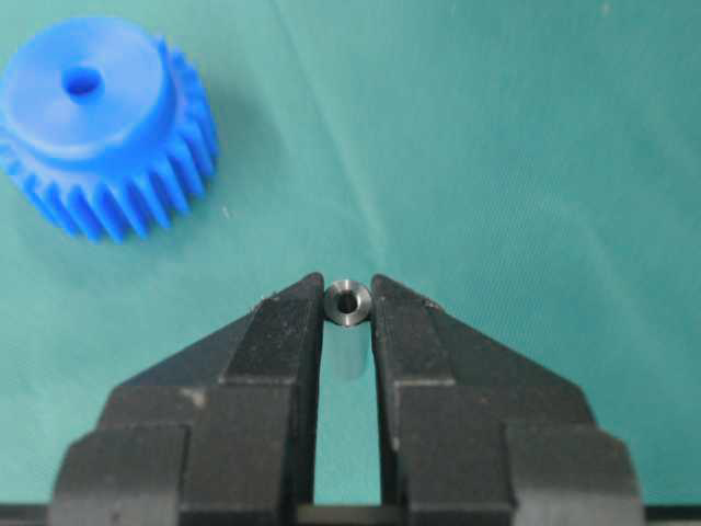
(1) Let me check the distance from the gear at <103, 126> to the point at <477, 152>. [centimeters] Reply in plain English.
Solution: The real-world distance between the gear at <103, 126> and the point at <477, 152> is approximately 14 centimeters.
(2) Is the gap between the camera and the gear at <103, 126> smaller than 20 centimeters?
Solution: No
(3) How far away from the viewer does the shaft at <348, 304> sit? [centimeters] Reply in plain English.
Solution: Relative to the camera, the shaft at <348, 304> sits at a depth of 15 centimeters.
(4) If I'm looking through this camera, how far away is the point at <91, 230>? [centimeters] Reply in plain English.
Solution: The point at <91, 230> appears at a camera distance of 27 centimeters.
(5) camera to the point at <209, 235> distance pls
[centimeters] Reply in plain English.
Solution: Relative to the camera, the point at <209, 235> sits at a depth of 28 centimeters.
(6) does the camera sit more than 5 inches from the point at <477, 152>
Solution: Yes
